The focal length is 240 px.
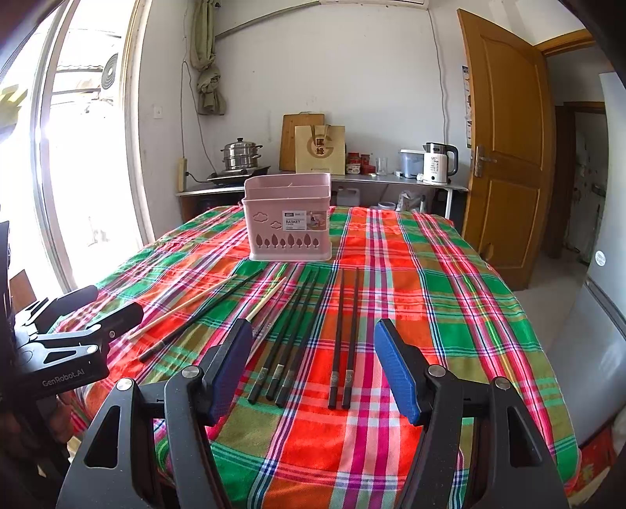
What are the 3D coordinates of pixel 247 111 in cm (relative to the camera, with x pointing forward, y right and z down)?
(155.3, -49.4, -117.2)

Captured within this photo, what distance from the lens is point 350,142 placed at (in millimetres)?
1538

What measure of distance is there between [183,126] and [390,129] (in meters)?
1.454

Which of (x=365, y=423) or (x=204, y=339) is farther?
(x=204, y=339)

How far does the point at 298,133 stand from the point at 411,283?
1307 millimetres

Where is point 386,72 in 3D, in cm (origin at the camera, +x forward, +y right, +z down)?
(124.6, 53.3, -134.4)

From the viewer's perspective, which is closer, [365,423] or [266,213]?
[365,423]

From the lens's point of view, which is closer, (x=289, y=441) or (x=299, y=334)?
(x=289, y=441)

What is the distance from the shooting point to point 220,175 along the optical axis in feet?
4.546

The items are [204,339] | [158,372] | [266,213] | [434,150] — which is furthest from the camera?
[434,150]

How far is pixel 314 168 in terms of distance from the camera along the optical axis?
141.9cm

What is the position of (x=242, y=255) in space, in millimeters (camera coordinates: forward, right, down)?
(433, -126, -14)

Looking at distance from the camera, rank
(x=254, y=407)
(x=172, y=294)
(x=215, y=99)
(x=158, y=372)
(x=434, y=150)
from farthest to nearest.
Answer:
(x=215, y=99)
(x=434, y=150)
(x=172, y=294)
(x=158, y=372)
(x=254, y=407)

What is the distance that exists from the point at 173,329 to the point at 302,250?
0.789 feet

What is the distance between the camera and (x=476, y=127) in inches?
36.99

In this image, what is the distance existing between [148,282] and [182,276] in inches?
2.88

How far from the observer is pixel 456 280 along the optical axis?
324 mm

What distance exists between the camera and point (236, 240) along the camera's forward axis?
1.630ft

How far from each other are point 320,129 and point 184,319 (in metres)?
1.363

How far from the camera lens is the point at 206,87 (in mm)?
1354

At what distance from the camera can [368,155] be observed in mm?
1547

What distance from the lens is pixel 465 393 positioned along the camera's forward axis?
0.062 m

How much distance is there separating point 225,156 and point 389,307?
1.530 meters
